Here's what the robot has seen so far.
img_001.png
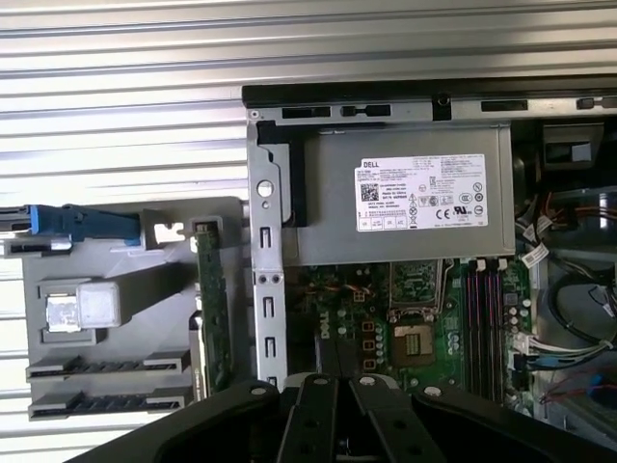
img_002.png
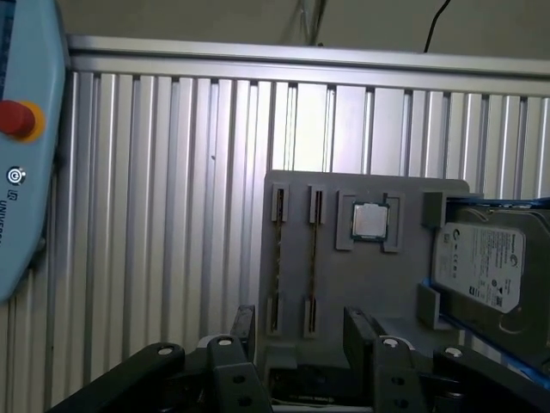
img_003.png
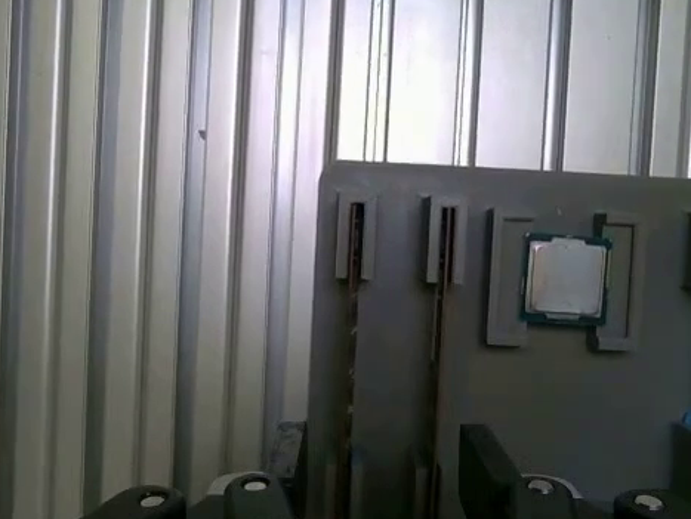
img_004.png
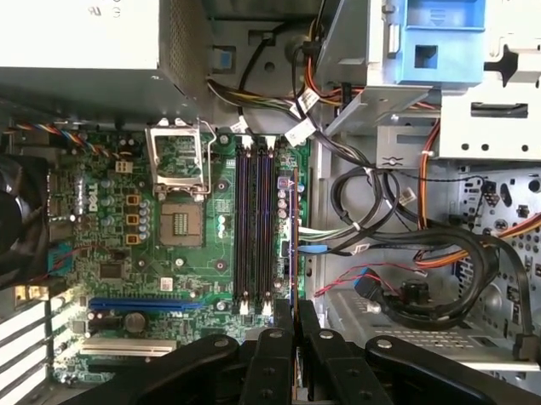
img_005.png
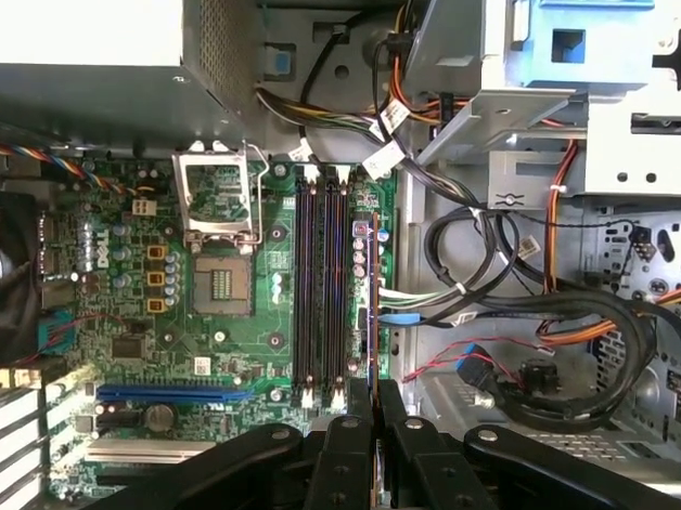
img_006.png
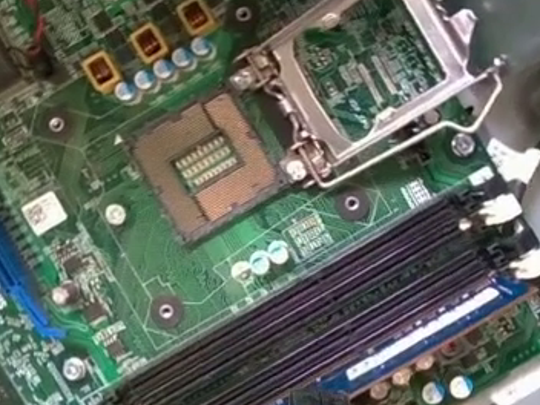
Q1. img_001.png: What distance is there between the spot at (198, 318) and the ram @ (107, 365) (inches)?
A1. about 5.4 in

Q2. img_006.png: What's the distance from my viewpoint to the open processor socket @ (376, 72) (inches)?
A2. about 8.3 in

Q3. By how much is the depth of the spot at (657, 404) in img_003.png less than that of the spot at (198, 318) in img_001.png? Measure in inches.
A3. 2.1 in

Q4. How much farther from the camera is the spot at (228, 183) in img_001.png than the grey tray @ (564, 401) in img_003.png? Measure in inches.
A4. 4.9 in

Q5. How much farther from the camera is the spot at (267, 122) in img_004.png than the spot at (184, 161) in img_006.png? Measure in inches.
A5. 4.4 in

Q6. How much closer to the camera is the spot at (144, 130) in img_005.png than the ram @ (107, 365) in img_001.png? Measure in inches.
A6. 4.7 in

